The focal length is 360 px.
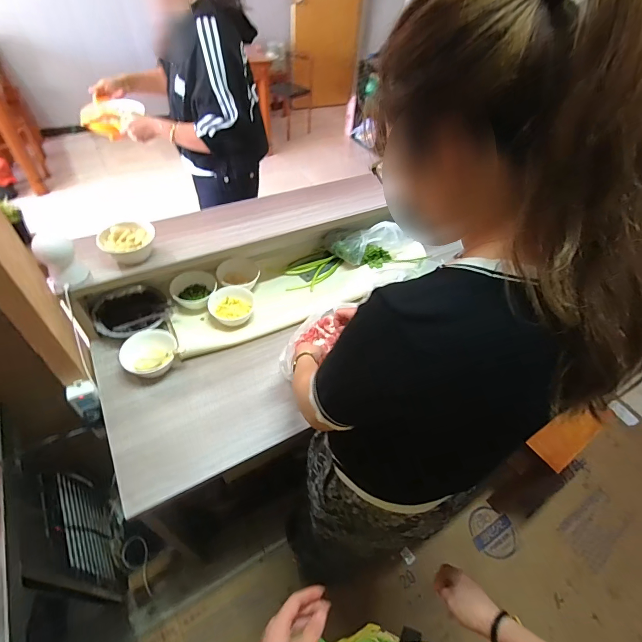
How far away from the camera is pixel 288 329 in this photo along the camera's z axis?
38.03 inches

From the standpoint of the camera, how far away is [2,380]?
0.782 m

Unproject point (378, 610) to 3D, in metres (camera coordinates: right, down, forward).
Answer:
(0.190, 0.965, 1.186)

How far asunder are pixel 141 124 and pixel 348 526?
1.257 metres

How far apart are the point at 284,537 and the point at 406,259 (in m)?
1.057

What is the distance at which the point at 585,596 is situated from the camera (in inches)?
48.74

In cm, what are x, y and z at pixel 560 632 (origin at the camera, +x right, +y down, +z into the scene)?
(77.8, 101.1, 115.6)

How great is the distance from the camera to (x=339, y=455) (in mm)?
581

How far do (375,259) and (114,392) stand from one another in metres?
0.786

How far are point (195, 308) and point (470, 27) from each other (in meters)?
0.859

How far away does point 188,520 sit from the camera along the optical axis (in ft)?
3.425

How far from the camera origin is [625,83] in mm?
236

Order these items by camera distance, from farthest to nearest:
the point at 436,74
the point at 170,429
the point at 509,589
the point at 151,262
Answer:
the point at 509,589 → the point at 151,262 → the point at 170,429 → the point at 436,74

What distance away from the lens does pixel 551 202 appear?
0.285 metres

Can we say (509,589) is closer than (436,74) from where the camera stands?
No

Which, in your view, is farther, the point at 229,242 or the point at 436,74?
the point at 229,242

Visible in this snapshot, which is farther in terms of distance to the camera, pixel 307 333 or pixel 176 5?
pixel 176 5

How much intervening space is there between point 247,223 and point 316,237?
0.263m

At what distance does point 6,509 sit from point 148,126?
1.065 m

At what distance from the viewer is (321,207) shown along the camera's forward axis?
1.041 m

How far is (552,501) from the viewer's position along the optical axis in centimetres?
140.8

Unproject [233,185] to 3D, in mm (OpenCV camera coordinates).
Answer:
(-331, -510, 1342)

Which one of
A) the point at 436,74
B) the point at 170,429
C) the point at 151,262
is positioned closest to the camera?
the point at 436,74
